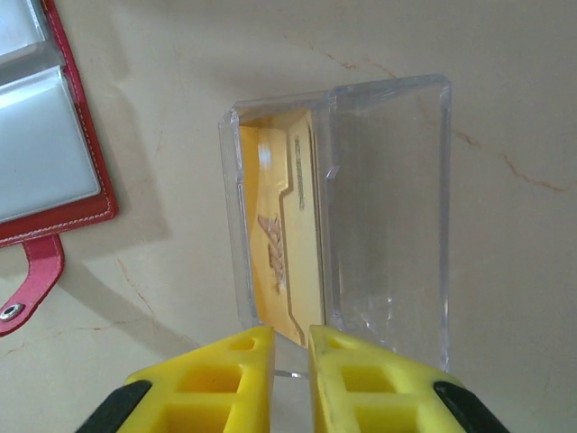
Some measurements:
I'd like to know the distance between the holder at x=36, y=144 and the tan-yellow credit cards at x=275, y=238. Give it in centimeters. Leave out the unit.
12.7
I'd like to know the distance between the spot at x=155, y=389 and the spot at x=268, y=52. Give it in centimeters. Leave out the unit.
14.4
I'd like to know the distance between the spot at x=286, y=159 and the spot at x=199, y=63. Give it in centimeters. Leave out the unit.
7.3
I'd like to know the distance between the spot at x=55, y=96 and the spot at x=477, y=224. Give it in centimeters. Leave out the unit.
20.7
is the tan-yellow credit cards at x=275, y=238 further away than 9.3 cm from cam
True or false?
true
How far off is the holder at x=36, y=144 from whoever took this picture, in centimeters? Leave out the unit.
16.9
